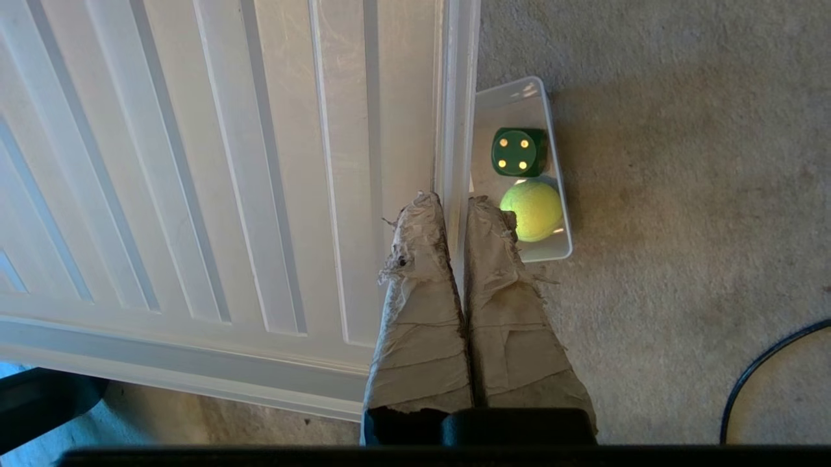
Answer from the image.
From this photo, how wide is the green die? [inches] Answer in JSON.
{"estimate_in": 2.3}
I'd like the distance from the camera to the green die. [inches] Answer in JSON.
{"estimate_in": 17.3}
